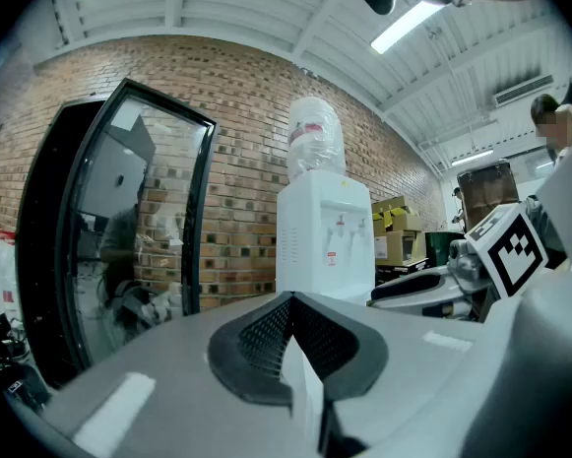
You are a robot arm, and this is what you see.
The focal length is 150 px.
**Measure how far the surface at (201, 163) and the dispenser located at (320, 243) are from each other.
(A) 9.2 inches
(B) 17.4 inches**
(B)

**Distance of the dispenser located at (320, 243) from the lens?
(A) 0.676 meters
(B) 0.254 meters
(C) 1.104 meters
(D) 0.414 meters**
(D)

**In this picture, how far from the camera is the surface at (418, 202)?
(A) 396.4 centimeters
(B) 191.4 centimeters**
(B)

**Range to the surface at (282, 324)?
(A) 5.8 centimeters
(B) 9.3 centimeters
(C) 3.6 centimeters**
(B)

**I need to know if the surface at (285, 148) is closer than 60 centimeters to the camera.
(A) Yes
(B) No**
(B)

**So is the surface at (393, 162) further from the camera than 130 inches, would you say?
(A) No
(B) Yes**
(A)

